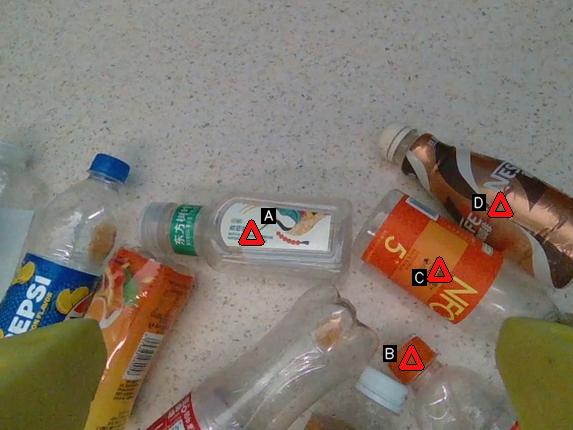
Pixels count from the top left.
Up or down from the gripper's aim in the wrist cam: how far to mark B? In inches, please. Down by 5.6 inches
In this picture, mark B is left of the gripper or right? Right
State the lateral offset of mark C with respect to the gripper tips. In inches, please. Right by 3.6 inches
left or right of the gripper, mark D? Right
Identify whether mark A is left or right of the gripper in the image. Left
